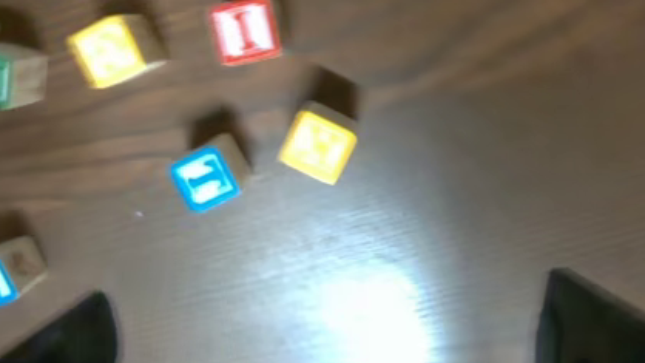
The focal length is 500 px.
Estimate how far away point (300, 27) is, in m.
0.278
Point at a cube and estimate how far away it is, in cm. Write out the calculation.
Pixel: (321, 141)
Endpoints: (291, 128), (349, 157)
Size in pixels = √((349 - 291)² + (157 - 128)²) = 65 px
Real size ≈ 3.4 cm
Distance = focal length · real size / size in pixels = 500 · 3.4 / 65 = 26.2 cm
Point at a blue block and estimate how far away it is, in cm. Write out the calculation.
Pixel: (201, 173)
Endpoints: (191, 154), (217, 205)
Size in pixels = √((217 - 191)² + (205 - 154)²) = 57 px
Real size ≈ 3.1 cm
Distance = focal length · real size / size in pixels = 500 · 3.1 / 57 = 27.2 cm
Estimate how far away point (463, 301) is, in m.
0.308
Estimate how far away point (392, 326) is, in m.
0.317
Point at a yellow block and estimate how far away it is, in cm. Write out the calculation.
Pixel: (101, 44)
Endpoints: (94, 25), (121, 81)
Size in pixels = √((121 - 94)² + (81 - 25)²) = 62 px
Real size ≈ 3.1 cm
Distance = focal length · real size / size in pixels = 500 · 3.1 / 62 = 25.0 cm
